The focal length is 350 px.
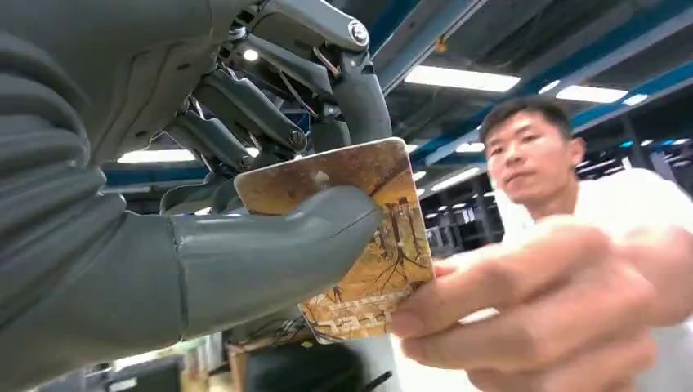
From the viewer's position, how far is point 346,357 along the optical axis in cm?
69.1
